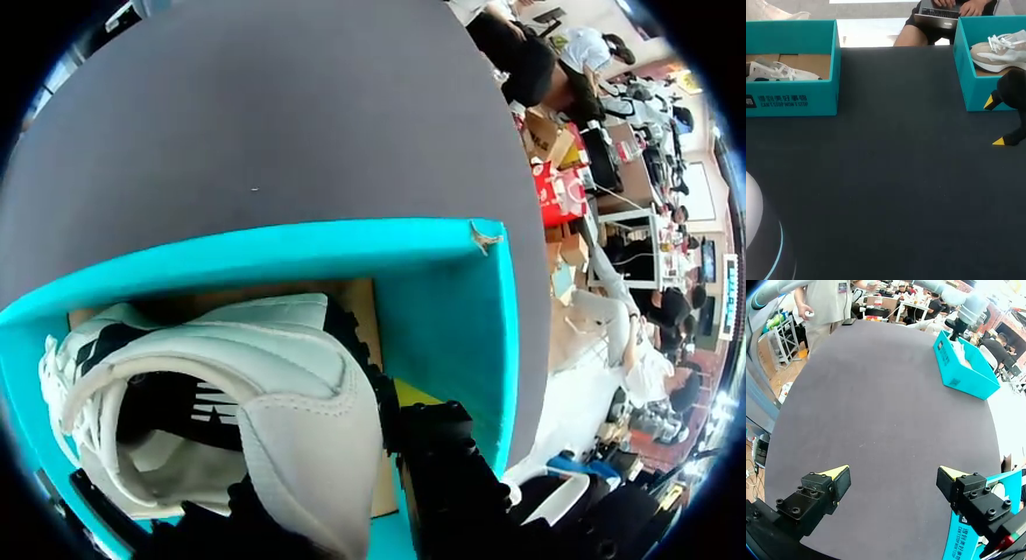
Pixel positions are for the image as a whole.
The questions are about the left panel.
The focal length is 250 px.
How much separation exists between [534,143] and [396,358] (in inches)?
57.24

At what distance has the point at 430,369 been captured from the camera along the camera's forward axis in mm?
116

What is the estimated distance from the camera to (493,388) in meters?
0.070

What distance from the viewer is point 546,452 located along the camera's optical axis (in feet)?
4.649

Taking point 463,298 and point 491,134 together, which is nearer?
point 463,298

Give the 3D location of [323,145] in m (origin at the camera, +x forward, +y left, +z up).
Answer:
(0.188, 0.041, 0.121)

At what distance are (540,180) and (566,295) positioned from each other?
66.9cm

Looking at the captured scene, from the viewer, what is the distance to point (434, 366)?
110 millimetres

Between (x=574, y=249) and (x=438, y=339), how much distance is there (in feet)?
4.629

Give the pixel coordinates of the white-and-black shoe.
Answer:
[235,387]

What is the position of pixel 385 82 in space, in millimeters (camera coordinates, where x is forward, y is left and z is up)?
(201, -17, 222)

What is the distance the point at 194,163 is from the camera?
0.158 meters

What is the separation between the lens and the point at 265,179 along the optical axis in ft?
0.578

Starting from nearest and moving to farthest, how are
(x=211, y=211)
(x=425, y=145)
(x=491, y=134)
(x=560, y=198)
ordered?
1. (x=211, y=211)
2. (x=425, y=145)
3. (x=491, y=134)
4. (x=560, y=198)

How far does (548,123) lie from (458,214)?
132.3cm

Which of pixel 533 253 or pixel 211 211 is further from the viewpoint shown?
pixel 533 253

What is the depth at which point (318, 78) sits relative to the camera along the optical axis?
0.600 feet

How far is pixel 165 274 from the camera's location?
0.043m
